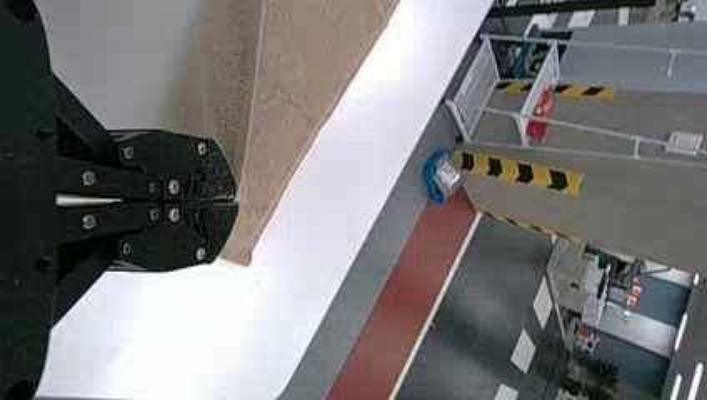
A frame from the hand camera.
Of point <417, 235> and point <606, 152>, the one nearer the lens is point <606, 152>.
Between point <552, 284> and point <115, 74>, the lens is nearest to point <115, 74>.
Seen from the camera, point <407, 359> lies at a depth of 277 centimetres.
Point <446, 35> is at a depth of 64 centimetres.
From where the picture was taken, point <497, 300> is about 418 centimetres away.
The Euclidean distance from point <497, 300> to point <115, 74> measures 448 centimetres.
